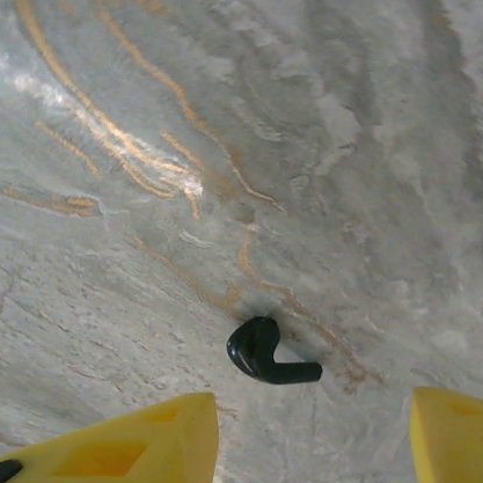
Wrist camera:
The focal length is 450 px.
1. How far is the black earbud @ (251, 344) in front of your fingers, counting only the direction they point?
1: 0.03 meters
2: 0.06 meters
1
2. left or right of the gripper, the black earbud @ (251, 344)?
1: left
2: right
1
